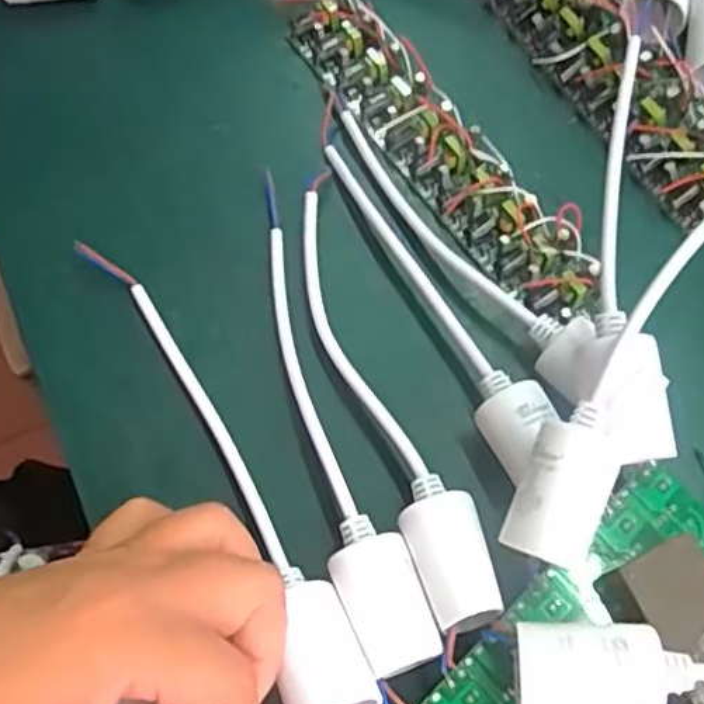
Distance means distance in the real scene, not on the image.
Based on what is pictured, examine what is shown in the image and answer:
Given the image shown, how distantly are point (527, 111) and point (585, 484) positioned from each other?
215mm

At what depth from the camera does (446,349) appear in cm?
32.0

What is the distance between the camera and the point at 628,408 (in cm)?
25.9

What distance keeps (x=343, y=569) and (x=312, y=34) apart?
25.6 cm

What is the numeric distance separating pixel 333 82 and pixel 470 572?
0.782 ft

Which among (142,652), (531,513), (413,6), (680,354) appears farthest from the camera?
(413,6)

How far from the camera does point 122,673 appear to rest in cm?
20.5

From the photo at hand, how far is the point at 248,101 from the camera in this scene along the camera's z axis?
1.231 feet

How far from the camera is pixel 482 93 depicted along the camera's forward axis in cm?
40.6

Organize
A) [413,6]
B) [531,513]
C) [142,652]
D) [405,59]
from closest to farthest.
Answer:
[142,652] → [531,513] → [405,59] → [413,6]

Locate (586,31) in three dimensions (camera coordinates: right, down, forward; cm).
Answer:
(10.8, -14.7, 37.1)

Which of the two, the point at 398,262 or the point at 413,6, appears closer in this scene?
the point at 398,262

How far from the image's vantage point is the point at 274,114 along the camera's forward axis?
1.216ft

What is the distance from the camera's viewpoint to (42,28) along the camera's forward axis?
409 mm

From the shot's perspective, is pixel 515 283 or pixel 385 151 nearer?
pixel 515 283

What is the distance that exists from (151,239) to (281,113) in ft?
0.27

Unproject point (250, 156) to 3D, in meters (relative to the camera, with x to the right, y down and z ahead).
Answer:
(-0.044, -0.085, 0.360)

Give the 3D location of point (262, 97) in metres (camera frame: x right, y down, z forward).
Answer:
(-0.040, -0.116, 0.376)

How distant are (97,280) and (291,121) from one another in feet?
0.36

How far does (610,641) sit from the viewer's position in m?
0.23

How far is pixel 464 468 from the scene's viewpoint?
0.993 ft

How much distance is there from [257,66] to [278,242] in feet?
0.33
